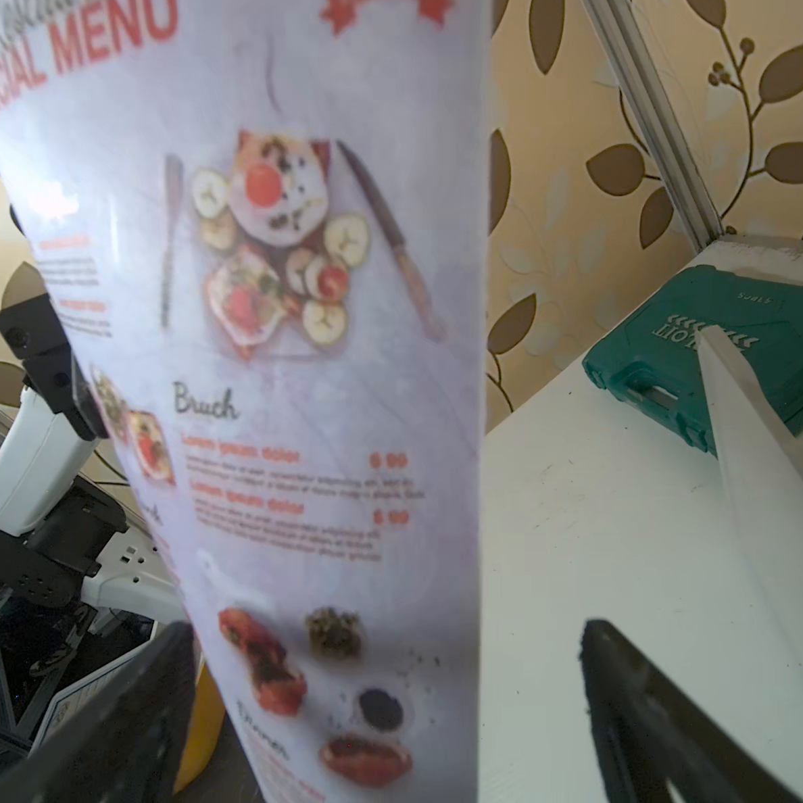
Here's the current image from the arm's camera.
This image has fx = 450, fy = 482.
Is the Dim Sum Inn menu positioned less than 6 cm from the arm's fingertips? (yes/no)
Answer:
no
